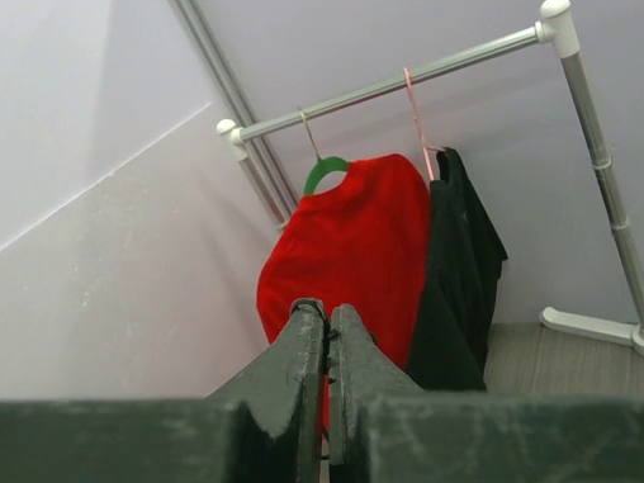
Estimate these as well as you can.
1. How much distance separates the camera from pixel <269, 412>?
It's 7.5 cm away.
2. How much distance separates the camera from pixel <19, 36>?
It's 72.5 cm away.
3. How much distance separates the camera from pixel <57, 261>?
It's 74.1 cm away.
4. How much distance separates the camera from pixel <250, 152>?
It's 97.9 cm away.
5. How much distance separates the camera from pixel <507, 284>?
It's 101.6 cm away.
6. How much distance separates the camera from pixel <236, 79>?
It's 101.1 cm away.
